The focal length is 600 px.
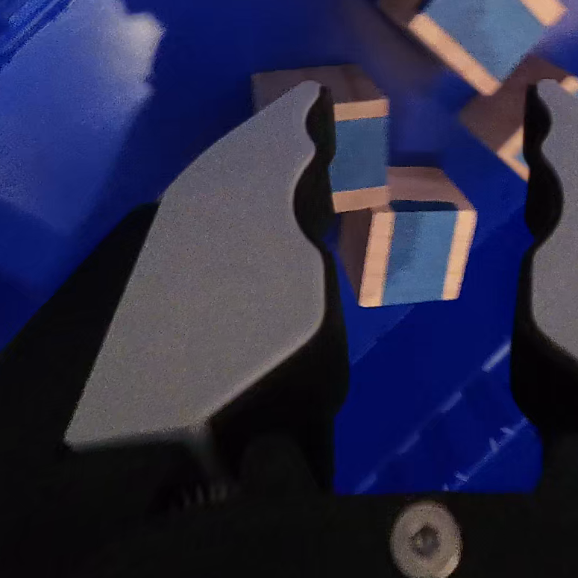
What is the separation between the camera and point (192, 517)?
0.062 m

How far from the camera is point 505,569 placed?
0.054 meters

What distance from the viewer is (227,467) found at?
7.7 cm

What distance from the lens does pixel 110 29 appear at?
7.61 inches

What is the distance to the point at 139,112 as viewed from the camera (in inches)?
8.34

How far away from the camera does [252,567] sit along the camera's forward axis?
5.9 cm
